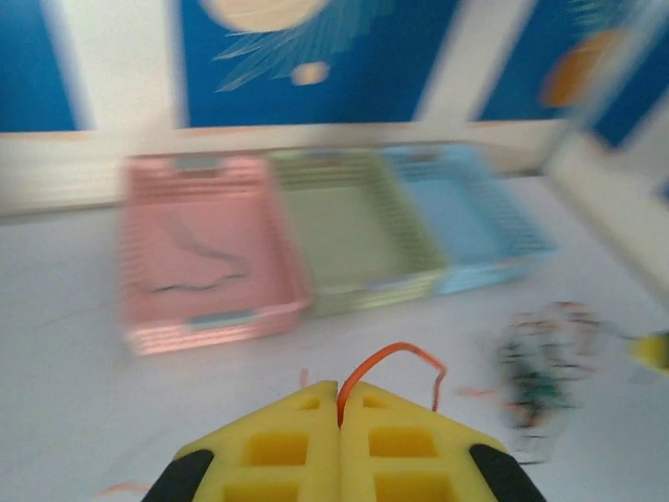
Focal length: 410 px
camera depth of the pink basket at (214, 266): 60.4 centimeters.
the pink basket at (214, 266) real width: 21.4 centimeters.
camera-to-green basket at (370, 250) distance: 69.2 centimeters.
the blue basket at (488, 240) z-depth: 77.1 centimeters.
